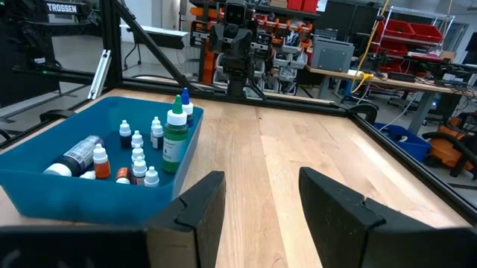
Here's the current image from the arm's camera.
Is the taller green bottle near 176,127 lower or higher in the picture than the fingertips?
The taller green bottle near 176,127 is higher in the picture.
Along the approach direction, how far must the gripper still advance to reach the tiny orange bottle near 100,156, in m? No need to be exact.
0.19 meters from the fingertips.
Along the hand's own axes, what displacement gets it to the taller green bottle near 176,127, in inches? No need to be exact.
You'd move 4 inches to the left, 2 inches down and 9 inches forward.
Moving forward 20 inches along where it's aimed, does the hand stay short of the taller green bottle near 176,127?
No.
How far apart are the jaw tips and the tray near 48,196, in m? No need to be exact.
0.24 meters in a straight line.
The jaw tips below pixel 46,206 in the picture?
No.
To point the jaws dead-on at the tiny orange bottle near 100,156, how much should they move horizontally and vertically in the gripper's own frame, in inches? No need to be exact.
The alignment correction needed for the tiny orange bottle near 100,156 in the end effector's frame is 8 inches to the left and 3 inches down.
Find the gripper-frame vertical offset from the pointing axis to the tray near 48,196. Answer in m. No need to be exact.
For the arm to point straight at the tray near 48,196, its up/down shift in the gripper's own frame is 0.08 meters down.
